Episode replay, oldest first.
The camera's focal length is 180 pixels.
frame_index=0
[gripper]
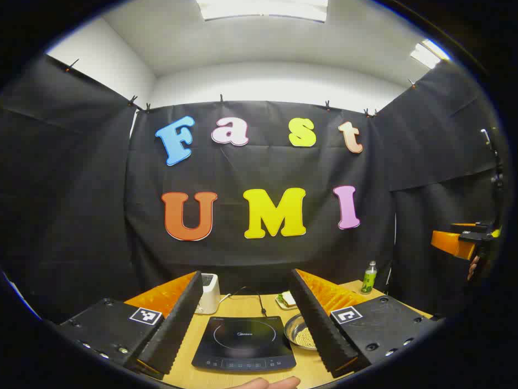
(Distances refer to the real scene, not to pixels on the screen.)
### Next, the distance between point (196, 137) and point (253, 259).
842 mm.

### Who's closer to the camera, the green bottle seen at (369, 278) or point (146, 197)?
The green bottle seen at (369, 278).

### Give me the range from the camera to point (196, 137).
936 mm.

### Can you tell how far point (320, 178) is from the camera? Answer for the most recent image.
961 mm.

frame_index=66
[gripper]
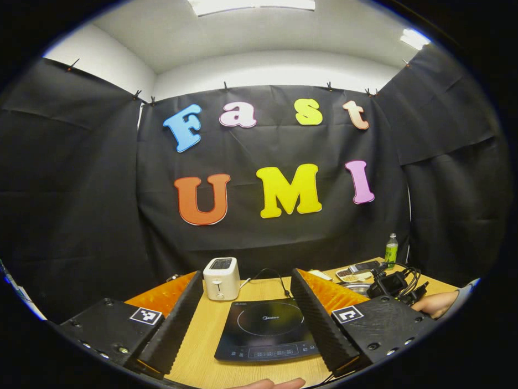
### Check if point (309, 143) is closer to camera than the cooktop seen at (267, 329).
No.

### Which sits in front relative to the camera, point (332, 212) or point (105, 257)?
Point (105, 257).

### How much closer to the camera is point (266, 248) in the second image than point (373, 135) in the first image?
167 mm.

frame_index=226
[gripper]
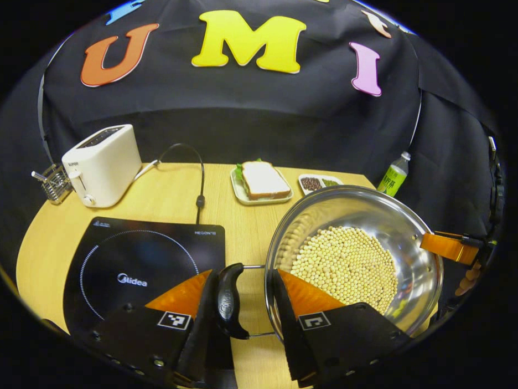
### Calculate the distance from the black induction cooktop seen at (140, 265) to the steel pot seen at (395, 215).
390 mm.

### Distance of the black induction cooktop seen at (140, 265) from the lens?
181 mm.

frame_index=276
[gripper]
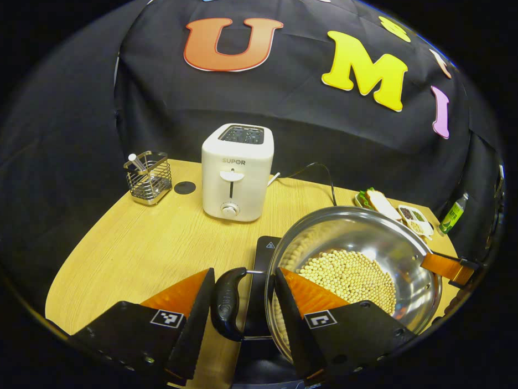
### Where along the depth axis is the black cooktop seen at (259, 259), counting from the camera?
223 mm.

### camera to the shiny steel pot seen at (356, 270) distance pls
202 mm.

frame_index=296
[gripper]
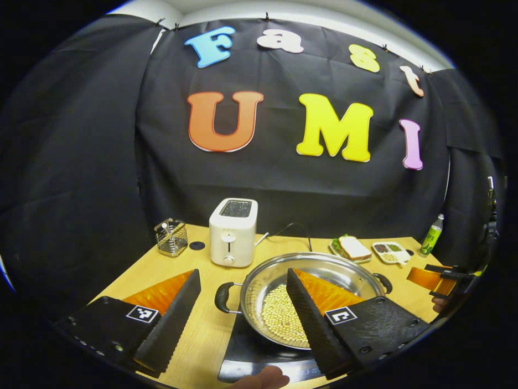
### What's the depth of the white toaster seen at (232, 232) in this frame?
406 mm.

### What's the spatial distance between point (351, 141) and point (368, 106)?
226 mm.

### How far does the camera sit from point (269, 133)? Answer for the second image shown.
939 mm.

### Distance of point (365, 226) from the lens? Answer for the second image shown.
871 mm.

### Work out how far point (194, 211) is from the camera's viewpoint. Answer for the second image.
874 mm.

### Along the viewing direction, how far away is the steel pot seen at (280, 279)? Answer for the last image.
321 mm.

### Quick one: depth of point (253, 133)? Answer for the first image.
974 mm.

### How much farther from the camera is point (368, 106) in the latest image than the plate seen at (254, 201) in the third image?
204 mm.

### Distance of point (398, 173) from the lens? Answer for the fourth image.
551 mm.

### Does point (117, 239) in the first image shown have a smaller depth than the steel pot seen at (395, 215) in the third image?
No.

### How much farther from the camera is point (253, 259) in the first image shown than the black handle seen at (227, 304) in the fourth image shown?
768 mm.

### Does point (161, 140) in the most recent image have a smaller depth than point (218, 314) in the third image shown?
No.

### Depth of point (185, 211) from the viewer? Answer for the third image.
339 mm.

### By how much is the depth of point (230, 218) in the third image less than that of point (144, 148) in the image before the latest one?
167 mm.

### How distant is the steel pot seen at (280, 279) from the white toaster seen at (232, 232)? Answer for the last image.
165 mm.

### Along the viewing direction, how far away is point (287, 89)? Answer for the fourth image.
423 mm.

